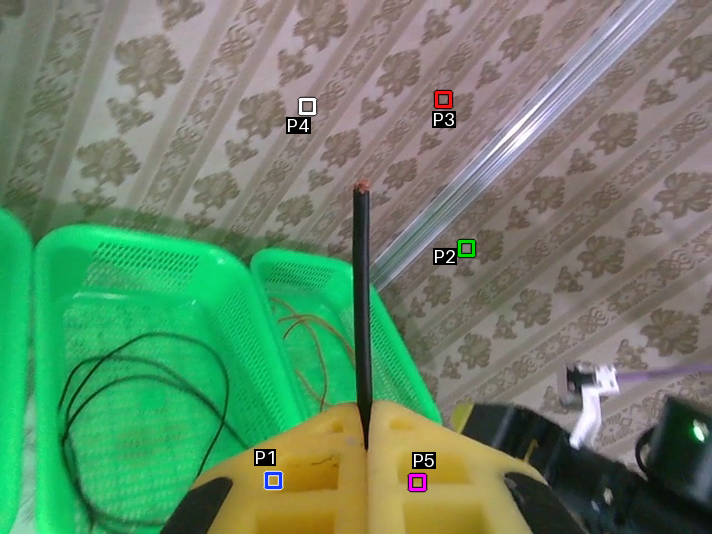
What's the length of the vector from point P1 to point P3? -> 0.672 m
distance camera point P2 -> 0.832 m
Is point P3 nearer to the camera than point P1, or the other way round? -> point P1
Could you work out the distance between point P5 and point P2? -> 0.786 m
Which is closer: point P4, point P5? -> point P5
